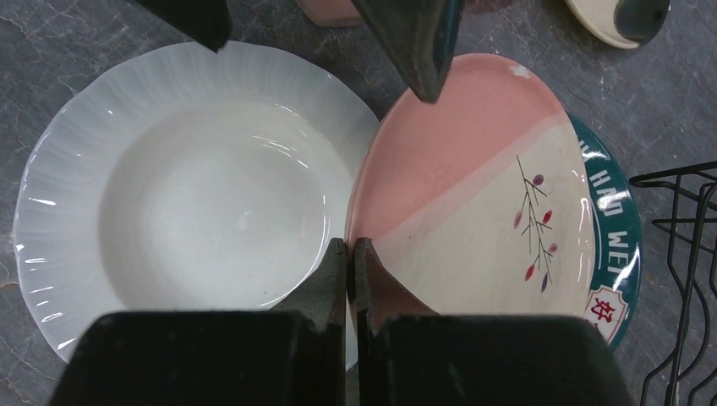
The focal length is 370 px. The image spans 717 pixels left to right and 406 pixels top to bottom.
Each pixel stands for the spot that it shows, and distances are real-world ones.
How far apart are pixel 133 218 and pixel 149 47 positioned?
0.099m

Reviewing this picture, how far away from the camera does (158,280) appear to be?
0.185 m

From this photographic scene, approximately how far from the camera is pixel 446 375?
31mm

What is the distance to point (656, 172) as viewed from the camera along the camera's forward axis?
307 mm

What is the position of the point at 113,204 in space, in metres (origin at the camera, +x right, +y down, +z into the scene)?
(-0.115, 0.000, 0.172)

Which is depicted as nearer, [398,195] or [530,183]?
[398,195]

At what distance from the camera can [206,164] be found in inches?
7.87

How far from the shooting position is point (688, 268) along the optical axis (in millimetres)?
303

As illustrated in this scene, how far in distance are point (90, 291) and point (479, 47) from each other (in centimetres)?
28.0

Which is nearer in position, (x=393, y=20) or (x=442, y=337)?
(x=442, y=337)

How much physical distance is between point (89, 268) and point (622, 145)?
14.73 inches

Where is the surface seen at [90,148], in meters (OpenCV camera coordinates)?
(-0.120, -0.025, 0.163)

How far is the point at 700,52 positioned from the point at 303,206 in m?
0.392

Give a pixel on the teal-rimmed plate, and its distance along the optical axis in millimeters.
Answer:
(615,254), 267 millimeters

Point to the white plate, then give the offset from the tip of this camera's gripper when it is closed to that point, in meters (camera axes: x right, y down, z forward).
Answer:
(194, 203), offset (-0.086, -0.017, 0.048)

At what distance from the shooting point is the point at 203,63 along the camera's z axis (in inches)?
7.04

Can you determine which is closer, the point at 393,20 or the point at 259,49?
the point at 393,20

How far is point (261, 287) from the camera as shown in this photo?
0.203 m

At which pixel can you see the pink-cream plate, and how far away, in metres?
(473,194), 0.200 metres

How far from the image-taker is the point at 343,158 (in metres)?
0.200
